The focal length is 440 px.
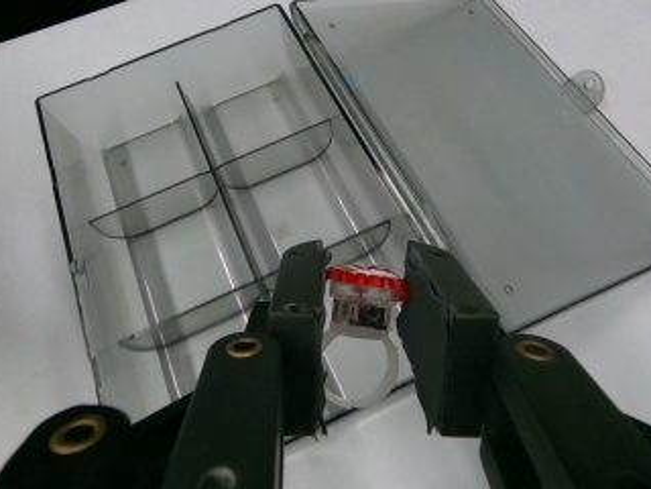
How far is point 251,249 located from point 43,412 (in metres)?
0.115

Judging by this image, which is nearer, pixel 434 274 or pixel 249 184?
pixel 434 274

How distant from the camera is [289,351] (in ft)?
0.240

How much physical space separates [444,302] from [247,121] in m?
0.197

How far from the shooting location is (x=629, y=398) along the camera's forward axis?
0.569ft

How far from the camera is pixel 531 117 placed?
0.229 m

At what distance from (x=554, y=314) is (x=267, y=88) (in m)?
0.187

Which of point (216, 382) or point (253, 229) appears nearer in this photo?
point (216, 382)

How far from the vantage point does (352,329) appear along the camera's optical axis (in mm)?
90

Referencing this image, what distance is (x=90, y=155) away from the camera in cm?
24.1

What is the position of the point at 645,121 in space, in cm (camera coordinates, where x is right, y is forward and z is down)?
(16.1, 22.3, -6.2)

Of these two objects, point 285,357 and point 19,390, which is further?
point 19,390

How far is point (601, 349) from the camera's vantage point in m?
0.182

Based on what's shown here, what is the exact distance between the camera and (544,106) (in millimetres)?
231

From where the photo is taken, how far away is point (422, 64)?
0.820 ft

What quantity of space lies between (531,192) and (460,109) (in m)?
0.059

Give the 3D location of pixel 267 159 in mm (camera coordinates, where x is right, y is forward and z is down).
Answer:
(-28, 214, -41)

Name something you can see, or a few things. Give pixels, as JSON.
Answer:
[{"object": "clear box", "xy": [194, 223]}]
